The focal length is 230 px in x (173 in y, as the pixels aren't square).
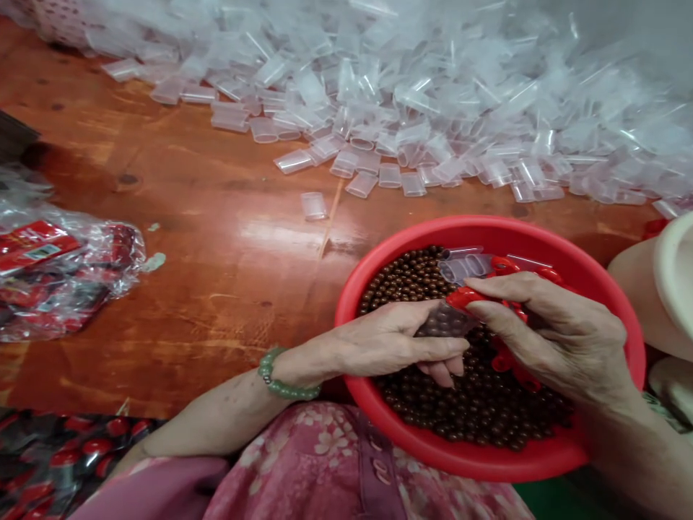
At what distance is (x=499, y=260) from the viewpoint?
277 mm

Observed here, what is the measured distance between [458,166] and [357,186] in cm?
18.2

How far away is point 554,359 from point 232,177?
0.460 m

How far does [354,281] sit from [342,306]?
34 millimetres

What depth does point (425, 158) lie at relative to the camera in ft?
1.308

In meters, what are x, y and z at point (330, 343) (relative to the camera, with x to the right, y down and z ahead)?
(-0.011, 0.077, 0.162)

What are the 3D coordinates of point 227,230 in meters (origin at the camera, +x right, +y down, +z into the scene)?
(-0.175, -0.057, 0.355)

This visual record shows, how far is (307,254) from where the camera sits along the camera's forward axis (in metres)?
0.352

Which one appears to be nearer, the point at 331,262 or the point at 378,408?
the point at 378,408

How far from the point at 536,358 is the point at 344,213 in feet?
1.056

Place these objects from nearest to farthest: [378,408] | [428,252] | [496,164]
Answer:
1. [378,408]
2. [428,252]
3. [496,164]

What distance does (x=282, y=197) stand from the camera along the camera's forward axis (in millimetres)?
377

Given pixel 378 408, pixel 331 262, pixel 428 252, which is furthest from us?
pixel 331 262

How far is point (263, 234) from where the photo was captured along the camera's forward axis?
1.166ft

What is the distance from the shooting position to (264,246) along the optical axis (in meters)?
0.350

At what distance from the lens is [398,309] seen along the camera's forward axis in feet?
0.558

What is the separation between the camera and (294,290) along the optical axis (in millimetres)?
337

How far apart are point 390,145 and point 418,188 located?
10.8cm

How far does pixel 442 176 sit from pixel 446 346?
364 millimetres

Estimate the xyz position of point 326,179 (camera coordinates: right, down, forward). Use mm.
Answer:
(-32, -178, 392)

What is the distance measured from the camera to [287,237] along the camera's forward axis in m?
0.358

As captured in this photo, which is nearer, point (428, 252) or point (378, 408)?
point (378, 408)
